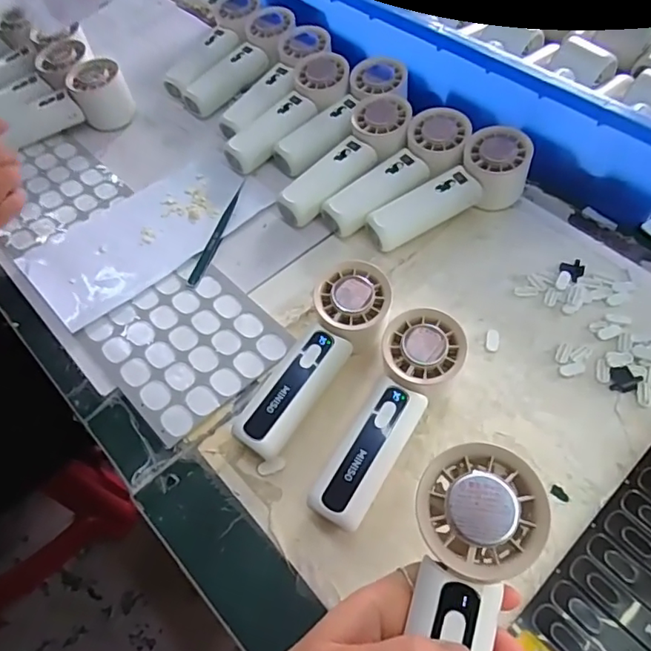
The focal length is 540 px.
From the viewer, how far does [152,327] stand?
457 millimetres

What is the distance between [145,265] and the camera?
19.55 inches

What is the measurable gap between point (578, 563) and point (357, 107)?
44.5 centimetres

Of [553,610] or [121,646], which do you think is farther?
[121,646]

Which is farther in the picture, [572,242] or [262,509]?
[572,242]

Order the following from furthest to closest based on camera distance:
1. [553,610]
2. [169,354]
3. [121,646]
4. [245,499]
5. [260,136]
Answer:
[121,646] → [260,136] → [169,354] → [245,499] → [553,610]

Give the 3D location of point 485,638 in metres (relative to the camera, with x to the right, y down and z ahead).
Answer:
(0.068, 0.133, 0.228)

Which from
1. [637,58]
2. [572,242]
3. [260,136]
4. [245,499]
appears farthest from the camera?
[637,58]

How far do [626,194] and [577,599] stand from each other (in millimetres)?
362

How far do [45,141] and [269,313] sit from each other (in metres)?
0.390

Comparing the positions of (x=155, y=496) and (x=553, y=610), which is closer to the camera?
(x=553, y=610)

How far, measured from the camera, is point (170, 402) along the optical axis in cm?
41.3

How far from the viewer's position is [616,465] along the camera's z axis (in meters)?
0.371

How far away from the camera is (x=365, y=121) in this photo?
0.534m

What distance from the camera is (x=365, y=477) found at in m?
0.342

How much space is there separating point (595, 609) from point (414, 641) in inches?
6.70

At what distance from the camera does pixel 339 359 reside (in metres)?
0.394

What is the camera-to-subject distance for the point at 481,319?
444mm

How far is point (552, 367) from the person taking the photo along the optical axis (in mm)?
416

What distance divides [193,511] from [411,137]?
0.386m

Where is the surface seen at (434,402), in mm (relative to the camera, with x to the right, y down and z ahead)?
(81, 58, 402)

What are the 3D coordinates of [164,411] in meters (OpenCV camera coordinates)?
(-0.123, 0.065, 0.410)

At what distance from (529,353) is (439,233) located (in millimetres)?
142
